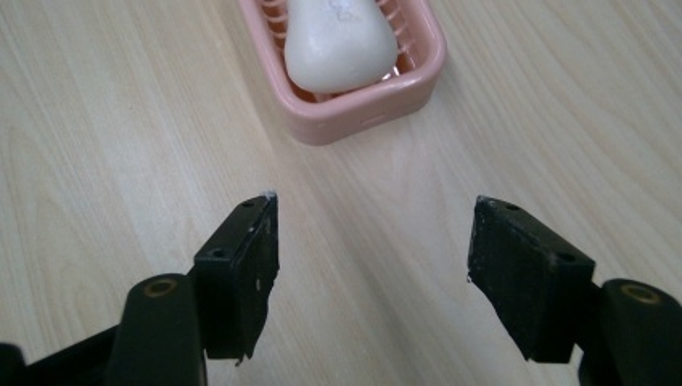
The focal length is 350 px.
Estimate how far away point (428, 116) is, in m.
0.191
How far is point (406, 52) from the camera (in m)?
0.178
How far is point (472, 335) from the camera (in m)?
0.170
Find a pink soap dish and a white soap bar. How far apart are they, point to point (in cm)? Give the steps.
Pink soap dish: pixel (325, 116), depth ≈ 15.5 cm
White soap bar: pixel (341, 44), depth ≈ 14.6 cm
Gap in the image plane ≈ 2.9 cm
Depth gap = 15.5 - 14.6 = 0.9 cm
Distance = sqrt(gap in the image plane^2 + depth gap^2) = sqrt(2.9^2 + 0.9^2) = 3.0 cm
